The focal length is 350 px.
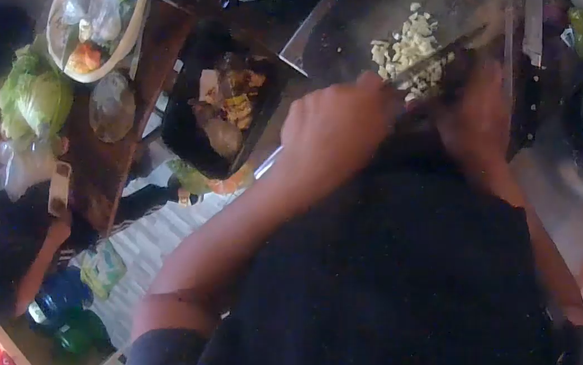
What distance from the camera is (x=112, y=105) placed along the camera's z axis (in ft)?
2.548

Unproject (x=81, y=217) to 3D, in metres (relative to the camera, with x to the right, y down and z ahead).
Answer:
(-0.623, 0.084, 0.876)

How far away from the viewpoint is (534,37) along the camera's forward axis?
1.074 ft

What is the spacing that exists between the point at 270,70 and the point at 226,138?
245 millimetres

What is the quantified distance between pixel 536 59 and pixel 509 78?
5.2 centimetres

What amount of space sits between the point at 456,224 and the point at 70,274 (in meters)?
2.209

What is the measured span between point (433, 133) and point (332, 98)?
0.147 m

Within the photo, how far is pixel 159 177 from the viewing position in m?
1.613

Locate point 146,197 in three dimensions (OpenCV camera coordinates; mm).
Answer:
(-744, 63, 1653)

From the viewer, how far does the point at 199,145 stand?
1.069 metres

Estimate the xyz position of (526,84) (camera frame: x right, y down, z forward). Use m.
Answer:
(0.285, -0.132, 0.343)

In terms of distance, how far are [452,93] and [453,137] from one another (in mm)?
59

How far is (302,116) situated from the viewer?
29.5cm

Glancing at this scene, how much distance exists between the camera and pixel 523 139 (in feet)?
1.162

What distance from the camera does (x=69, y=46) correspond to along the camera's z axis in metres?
0.628

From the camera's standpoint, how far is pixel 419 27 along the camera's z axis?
0.372 metres

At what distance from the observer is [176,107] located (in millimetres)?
1084
